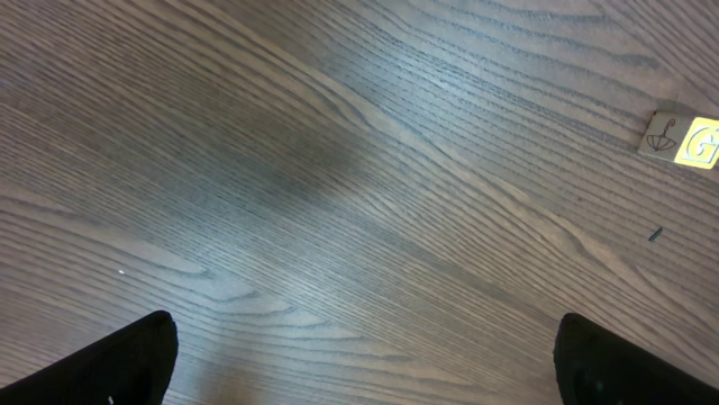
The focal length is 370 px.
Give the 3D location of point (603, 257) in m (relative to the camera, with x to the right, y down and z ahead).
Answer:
(0.197, 0.043, 0.293)

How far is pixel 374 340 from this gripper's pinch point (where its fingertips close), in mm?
222

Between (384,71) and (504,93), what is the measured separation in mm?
82

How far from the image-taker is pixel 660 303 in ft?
1.03

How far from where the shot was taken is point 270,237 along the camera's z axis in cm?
26.3

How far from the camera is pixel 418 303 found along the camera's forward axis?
293 millimetres

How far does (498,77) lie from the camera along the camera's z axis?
0.24 m

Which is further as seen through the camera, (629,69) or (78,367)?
(629,69)

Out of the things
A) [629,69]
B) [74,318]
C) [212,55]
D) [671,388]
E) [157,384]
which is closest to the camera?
[671,388]

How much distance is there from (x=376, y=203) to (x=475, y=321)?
0.450 ft

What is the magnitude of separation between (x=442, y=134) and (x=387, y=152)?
39 mm

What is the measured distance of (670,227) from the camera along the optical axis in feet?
0.94

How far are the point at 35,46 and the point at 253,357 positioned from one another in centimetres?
25.5

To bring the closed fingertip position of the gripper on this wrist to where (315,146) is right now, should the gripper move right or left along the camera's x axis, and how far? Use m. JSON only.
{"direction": "left", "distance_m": 0.029}

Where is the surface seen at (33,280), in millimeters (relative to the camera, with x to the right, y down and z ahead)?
(-235, 55, 260)

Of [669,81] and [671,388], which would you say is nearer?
[671,388]

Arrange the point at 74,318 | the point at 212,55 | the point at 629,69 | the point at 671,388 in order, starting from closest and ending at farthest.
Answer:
the point at 671,388 < the point at 212,55 < the point at 629,69 < the point at 74,318

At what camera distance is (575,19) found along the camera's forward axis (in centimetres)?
22.8

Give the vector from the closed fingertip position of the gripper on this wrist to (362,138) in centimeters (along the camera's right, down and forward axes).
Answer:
(0.2, -7.7, 14.8)

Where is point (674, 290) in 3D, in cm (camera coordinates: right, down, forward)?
(27.0, 7.5, 31.1)

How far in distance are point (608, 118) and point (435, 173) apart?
12.7 centimetres

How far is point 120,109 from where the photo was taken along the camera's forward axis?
0.736ft

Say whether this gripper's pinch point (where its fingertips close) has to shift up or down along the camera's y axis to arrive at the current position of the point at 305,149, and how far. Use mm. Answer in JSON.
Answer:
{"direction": "up", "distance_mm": 70}

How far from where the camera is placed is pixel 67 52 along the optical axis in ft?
0.69

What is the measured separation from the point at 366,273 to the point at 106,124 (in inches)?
7.91

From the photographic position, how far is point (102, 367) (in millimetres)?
68
